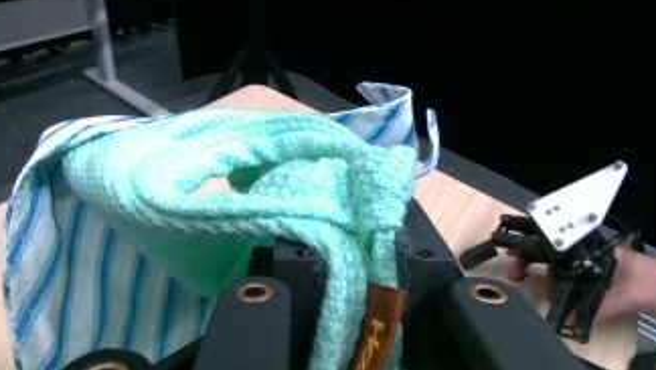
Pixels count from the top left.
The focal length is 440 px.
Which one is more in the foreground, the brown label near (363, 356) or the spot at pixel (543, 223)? the brown label near (363, 356)
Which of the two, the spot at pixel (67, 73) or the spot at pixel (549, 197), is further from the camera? the spot at pixel (67, 73)
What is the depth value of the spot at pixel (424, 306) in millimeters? 80 millimetres
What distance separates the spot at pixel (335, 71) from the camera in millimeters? 1619 millimetres
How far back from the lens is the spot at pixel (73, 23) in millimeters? 1585 millimetres
